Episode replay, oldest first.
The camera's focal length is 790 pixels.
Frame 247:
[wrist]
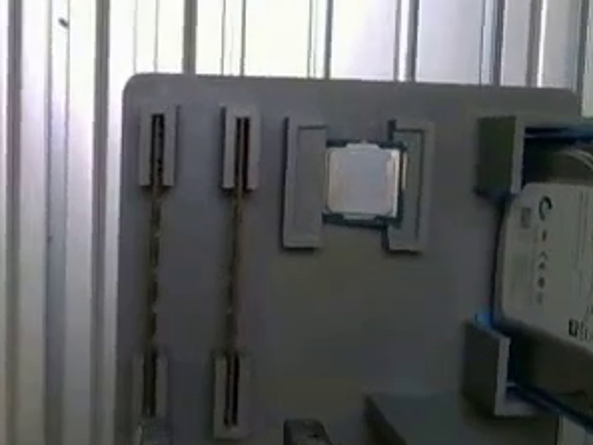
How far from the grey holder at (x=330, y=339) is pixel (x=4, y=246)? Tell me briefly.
Roughly 15.6 centimetres.
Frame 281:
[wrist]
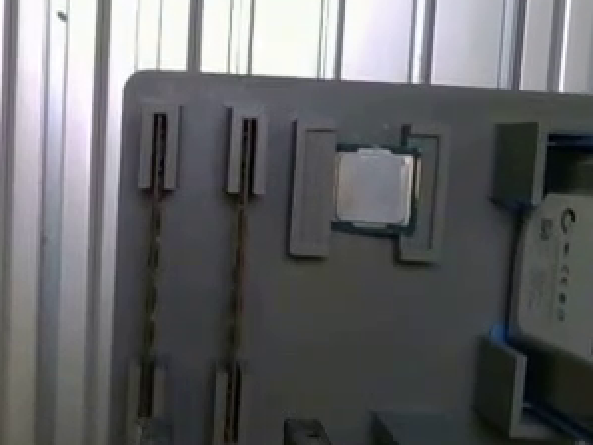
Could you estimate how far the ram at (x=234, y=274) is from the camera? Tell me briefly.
Approximately 33.7 centimetres.
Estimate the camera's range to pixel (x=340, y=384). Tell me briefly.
Its depth is about 35.2 centimetres.
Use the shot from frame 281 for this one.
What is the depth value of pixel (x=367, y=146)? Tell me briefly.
It's 33.9 centimetres away.
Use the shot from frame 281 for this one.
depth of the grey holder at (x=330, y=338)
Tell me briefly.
It's about 34.9 centimetres away.
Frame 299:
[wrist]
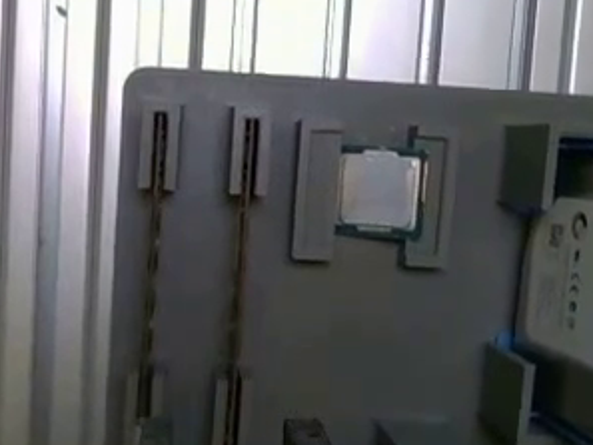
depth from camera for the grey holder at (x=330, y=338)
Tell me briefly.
34.1 centimetres, roughly.
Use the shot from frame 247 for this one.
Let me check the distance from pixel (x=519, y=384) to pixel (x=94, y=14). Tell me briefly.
That's roughly 24.4 centimetres.
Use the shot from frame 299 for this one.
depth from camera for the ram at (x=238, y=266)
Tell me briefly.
That's 32.8 centimetres.
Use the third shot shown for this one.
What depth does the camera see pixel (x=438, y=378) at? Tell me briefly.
Maybe 35.0 centimetres.
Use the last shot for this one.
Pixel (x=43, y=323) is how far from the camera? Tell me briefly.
Somewhere near 32.8 centimetres.
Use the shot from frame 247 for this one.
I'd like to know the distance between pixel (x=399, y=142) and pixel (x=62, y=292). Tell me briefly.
16.6 centimetres
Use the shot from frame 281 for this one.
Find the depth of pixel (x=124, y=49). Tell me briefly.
33.2 centimetres.
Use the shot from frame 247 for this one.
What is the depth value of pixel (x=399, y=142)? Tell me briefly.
Around 35.4 centimetres.
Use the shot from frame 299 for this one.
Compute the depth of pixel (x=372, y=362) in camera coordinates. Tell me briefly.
Depth: 34.4 centimetres.
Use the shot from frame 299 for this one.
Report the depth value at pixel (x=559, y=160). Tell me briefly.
It's roughly 32.2 centimetres from the lens.
